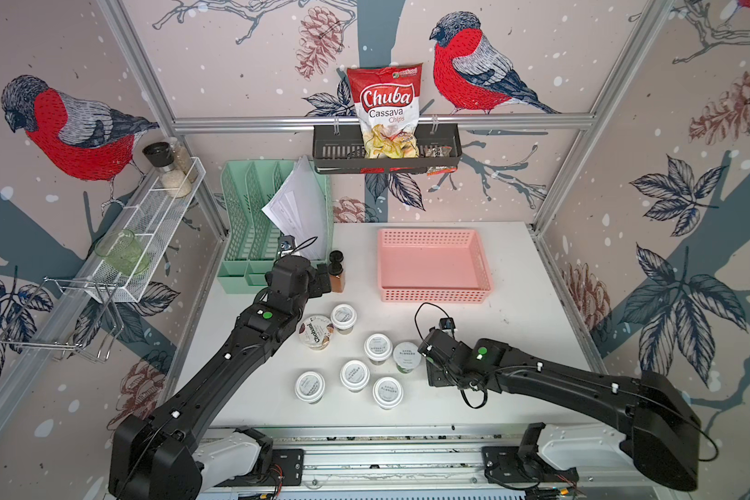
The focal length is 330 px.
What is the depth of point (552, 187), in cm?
113.6
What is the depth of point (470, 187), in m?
1.18
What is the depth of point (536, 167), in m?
1.11
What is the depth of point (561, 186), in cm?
111.2
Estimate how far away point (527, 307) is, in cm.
101.6
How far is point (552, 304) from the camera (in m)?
1.03
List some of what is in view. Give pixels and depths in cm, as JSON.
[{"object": "red Chuba cassava chips bag", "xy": [387, 133], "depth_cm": 86.9}, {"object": "brown foil-lid yogurt cup", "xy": [316, 332], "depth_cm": 91.3}, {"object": "pink plastic basket", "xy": [418, 265], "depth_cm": 113.5}, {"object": "green plastic file organizer", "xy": [249, 232], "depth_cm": 123.2}]
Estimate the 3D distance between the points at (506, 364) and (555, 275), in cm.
74.5
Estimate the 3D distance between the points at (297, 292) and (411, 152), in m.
0.51
